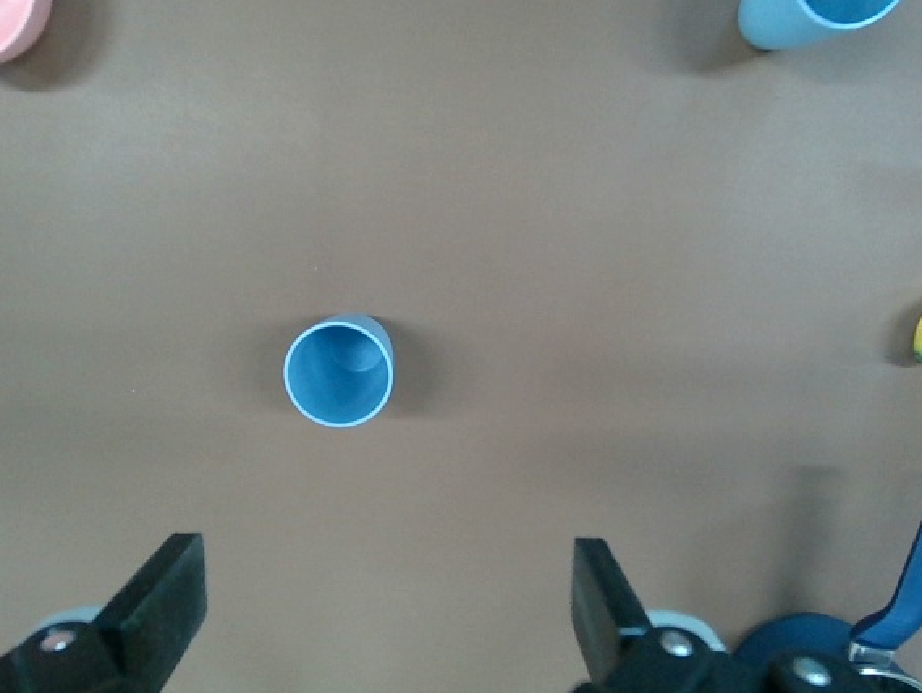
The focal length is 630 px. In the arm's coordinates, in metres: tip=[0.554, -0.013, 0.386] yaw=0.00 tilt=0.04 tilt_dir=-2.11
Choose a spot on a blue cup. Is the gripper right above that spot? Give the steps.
Blue cup: pixel (340, 361)
Going straight down, the gripper lands at: (428, 325)
Offset right in the picture ≈ -0.078 m
Offset up in the picture ≈ -0.030 m
Picture right, in the arm's axes = (cos(yaw), sin(yaw)) = (cos(0.00), sin(0.00)) = (1.000, 0.000)
Picture up, in the arm's axes = (-sin(yaw), cos(yaw)) = (0.000, 1.000)
Move = offset right · picture right + offset up · picture up = -0.078 · (1.000, 0.000) + (-0.030) · (0.000, 1.000) = (-0.078, -0.030) m
Target = tip + move = (0.554, -0.013) + (-0.078, -0.030) = (0.476, -0.043) m
Length of the move = √((-0.078)² + (-0.030)²) = 0.084 m
Lined up (within 0.02 m)? 0.084 ≥ 0.02, so no
